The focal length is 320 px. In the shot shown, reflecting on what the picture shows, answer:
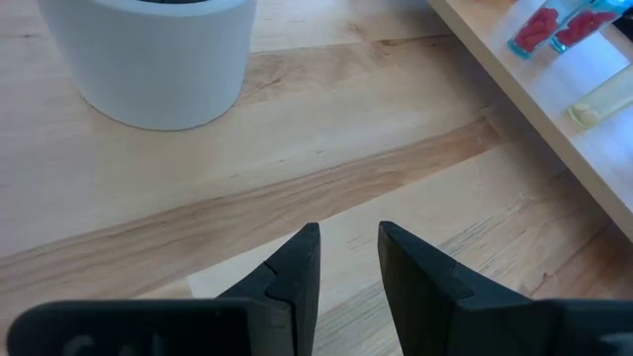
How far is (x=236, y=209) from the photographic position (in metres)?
0.166

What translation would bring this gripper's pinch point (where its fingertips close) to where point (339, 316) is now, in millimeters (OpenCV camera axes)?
(0, 47, 47)

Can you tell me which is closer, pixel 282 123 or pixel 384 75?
pixel 282 123

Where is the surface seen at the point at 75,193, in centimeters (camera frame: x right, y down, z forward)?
(-11.1, 0.5, 14.4)

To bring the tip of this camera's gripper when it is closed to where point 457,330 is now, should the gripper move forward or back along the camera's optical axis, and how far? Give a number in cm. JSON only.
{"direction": "back", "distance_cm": 5.3}

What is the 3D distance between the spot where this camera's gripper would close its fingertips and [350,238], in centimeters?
7.1

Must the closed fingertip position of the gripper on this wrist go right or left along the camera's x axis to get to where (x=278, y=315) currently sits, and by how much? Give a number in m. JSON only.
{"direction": "left", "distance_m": 0.017}

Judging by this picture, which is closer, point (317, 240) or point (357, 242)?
point (317, 240)

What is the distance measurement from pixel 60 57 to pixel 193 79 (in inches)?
3.51

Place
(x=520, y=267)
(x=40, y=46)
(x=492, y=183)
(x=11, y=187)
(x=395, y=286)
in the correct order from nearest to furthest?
(x=395, y=286) < (x=11, y=187) < (x=40, y=46) < (x=520, y=267) < (x=492, y=183)

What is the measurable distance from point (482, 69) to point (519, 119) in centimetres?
6.2

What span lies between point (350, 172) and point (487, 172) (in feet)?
0.382

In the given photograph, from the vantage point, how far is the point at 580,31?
10.55 inches

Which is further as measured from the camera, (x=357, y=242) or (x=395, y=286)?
(x=357, y=242)

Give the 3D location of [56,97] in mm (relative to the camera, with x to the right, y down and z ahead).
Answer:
(-134, -43, 162)

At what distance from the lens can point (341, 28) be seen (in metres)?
0.271

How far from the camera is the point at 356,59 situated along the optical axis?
25.7 centimetres

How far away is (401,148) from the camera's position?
22.5 centimetres

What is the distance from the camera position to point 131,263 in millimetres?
138

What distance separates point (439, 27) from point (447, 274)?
0.328m

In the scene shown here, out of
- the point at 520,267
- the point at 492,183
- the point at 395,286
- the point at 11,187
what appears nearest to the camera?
the point at 395,286

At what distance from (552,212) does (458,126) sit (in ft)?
0.320

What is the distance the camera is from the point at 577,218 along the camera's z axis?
251mm

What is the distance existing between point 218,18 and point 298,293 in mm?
116

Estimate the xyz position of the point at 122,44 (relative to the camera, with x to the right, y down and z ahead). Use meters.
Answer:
(-0.076, -0.053, 0.123)

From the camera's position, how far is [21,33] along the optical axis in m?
0.173

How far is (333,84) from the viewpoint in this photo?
0.767ft
